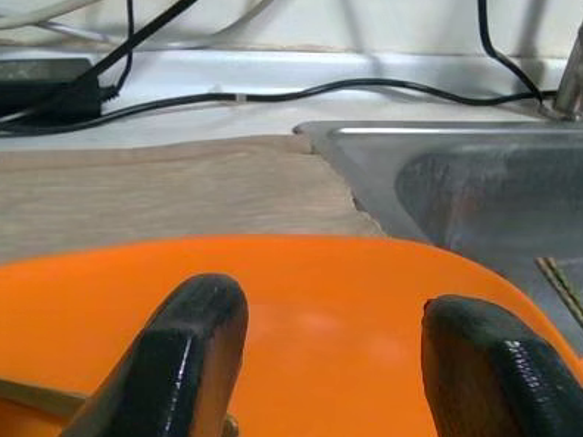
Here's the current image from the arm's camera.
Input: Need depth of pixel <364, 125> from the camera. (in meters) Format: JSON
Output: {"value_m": 0.458}
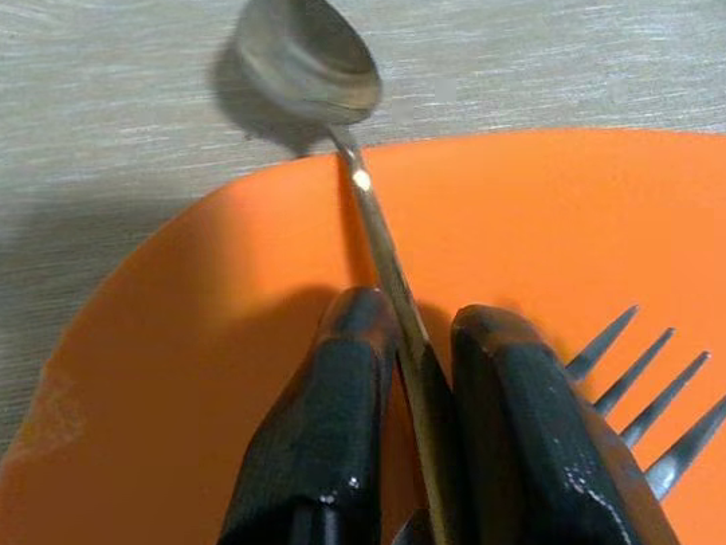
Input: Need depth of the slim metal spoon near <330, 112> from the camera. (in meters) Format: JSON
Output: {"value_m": 0.160}
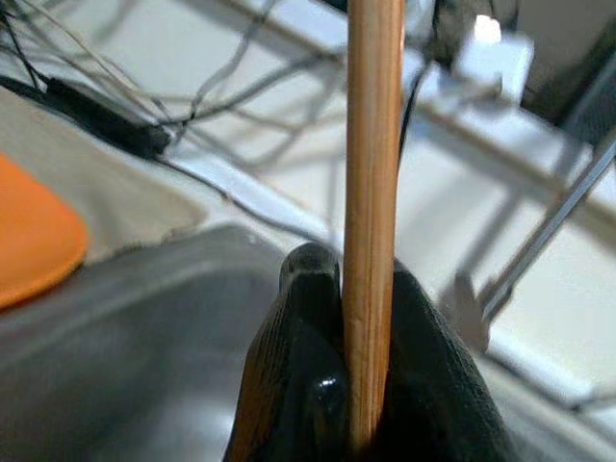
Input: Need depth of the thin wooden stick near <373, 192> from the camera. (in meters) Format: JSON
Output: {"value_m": 0.058}
